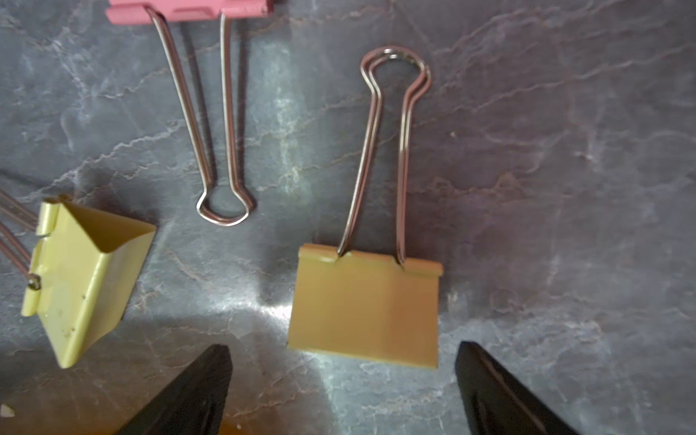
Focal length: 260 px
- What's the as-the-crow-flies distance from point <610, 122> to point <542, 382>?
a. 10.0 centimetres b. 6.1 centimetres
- a.
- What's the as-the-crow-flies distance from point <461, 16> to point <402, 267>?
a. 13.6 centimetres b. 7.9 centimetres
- b.
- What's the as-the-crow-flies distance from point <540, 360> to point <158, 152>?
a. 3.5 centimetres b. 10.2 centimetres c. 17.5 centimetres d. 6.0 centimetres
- c.
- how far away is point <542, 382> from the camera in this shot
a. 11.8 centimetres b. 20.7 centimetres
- a.
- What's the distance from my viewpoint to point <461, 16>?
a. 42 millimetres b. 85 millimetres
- b.
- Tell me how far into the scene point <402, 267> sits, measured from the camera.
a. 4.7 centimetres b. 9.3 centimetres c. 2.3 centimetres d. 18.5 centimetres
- b.
